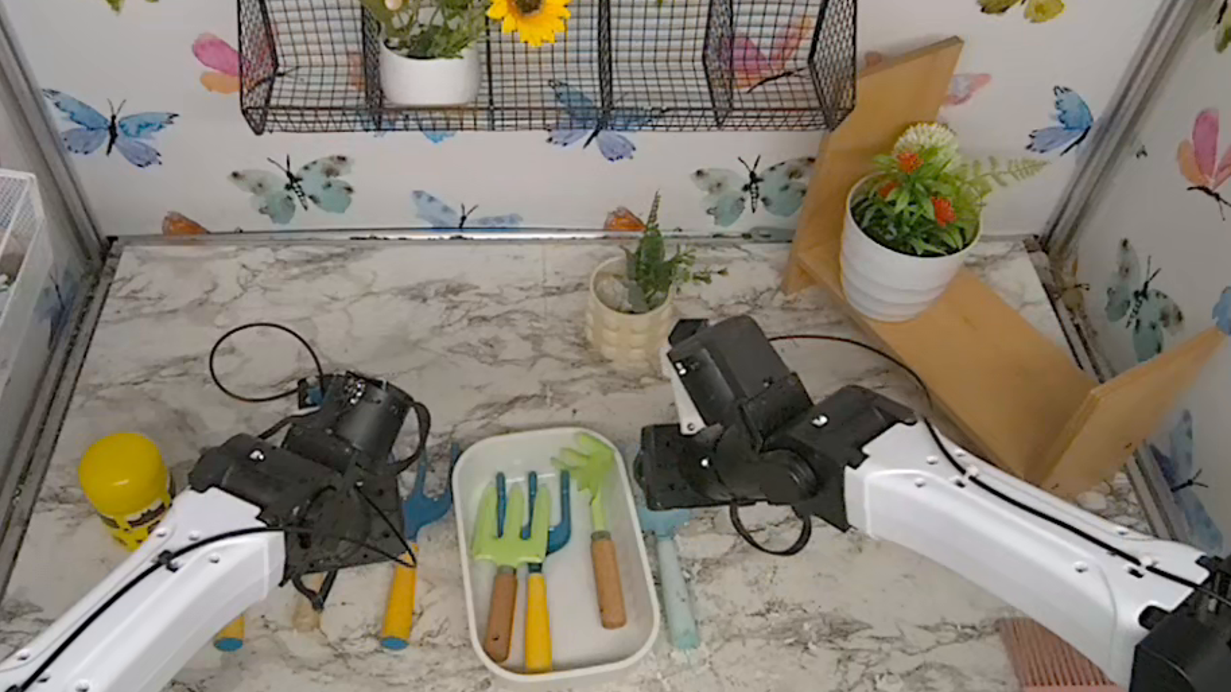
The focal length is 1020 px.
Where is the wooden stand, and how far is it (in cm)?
(989, 360), 103.7 cm
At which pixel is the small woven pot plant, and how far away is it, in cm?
(629, 298), 104.4 cm
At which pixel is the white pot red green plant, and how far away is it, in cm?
(911, 218), 94.5 cm
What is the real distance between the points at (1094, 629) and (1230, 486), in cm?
67.9
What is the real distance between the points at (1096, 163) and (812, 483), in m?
0.766
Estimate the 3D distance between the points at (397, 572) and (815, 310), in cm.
56.7
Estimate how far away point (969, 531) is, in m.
0.538
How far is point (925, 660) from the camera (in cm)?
90.9
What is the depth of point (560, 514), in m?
0.995
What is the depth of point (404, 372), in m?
1.112
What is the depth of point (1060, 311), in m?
1.186
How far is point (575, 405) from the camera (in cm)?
108.3
